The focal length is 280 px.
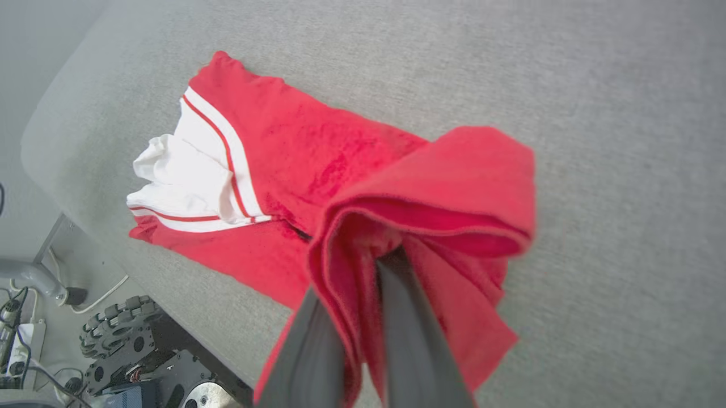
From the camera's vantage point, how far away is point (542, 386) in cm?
13.9

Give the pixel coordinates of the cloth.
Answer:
(431, 186)

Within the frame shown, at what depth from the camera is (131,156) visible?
0.29 meters

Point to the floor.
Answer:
[63,332]

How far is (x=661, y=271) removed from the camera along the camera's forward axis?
135 mm

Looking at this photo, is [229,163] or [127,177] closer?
[229,163]

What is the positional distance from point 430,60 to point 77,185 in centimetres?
41.7

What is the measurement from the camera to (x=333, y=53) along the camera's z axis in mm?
244

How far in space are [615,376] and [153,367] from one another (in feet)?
2.00

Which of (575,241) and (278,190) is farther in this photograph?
(278,190)

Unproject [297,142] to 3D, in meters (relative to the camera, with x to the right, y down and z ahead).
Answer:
(-0.047, -0.041, 0.201)

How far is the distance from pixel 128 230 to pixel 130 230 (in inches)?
0.80

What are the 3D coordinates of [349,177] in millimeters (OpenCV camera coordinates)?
(-8, -15, 184)

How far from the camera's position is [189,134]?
0.788 feet

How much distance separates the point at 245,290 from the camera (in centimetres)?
20.9

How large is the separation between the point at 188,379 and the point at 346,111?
49.5 cm

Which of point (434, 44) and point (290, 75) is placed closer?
point (434, 44)

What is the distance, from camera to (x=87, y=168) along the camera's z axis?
319 millimetres

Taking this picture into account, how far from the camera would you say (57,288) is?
66.2 cm
